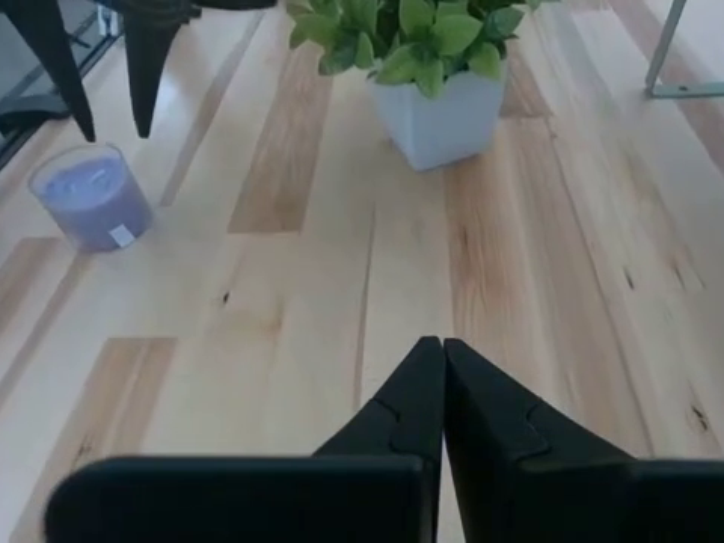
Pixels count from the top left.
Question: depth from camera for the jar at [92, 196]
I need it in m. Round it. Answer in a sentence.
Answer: That's 0.29 meters.

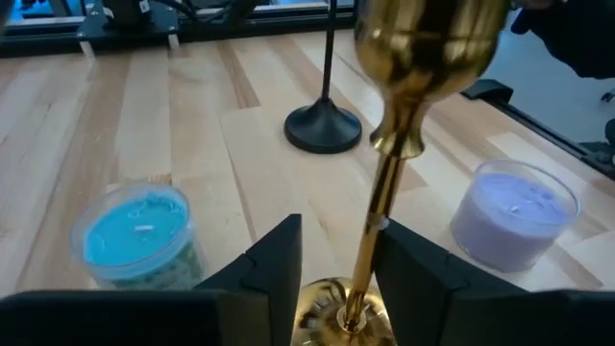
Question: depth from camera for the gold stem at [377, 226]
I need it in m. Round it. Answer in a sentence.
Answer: That's 0.09 meters.

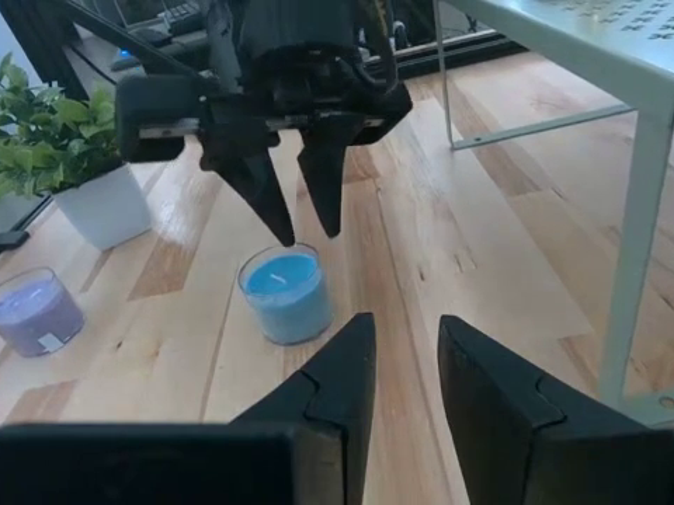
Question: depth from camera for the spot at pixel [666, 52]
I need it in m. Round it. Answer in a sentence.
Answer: That's 0.13 meters.

